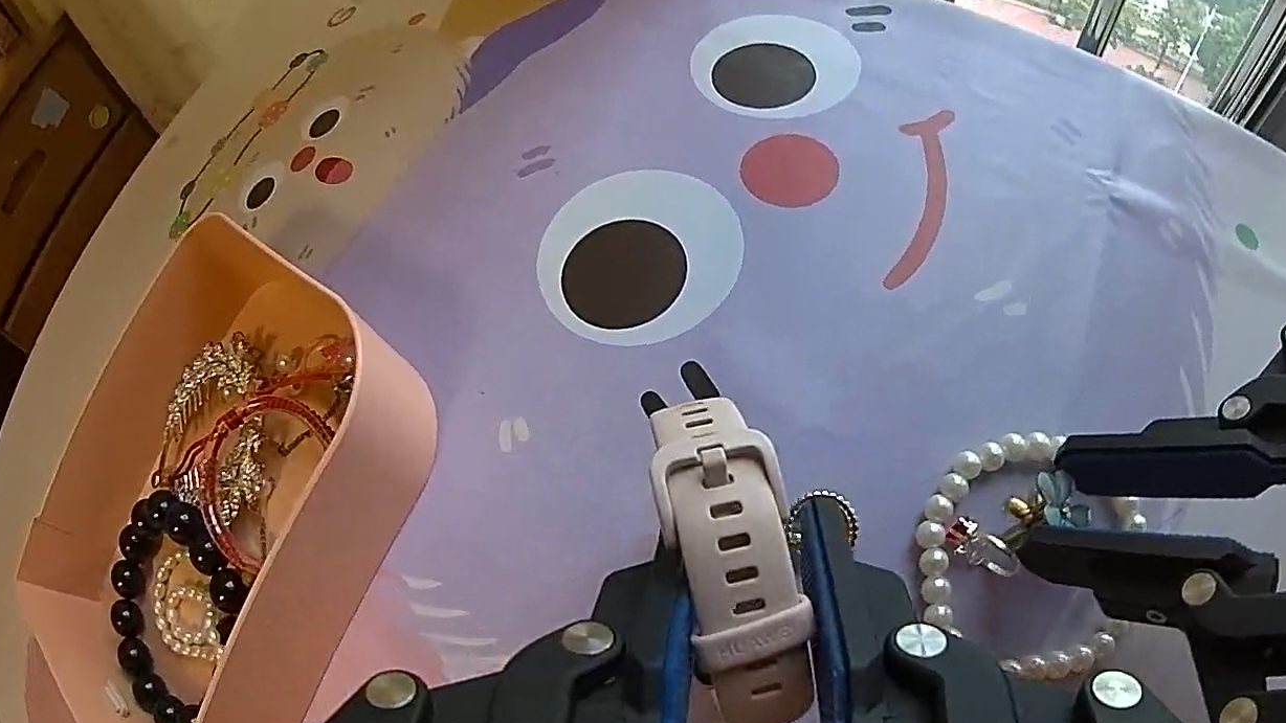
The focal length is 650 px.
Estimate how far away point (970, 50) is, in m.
0.242
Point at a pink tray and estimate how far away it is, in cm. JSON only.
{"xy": [369, 506], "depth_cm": 15.2}
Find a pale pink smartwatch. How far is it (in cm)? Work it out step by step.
Position in the image: (730, 525)
Edge pixels: (680, 557), (784, 533)
Span in the image = sqrt((784 - 680)^2 + (557 - 533)^2) = 107 px
Real span: about 1.7 cm
Depth = focal length * real span / span in the image = 650 * 1.7 / 107 = 10.3 cm
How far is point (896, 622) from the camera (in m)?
0.087
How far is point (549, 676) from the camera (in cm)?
7.2
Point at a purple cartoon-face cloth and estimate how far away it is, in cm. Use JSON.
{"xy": [848, 274], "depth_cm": 19.9}
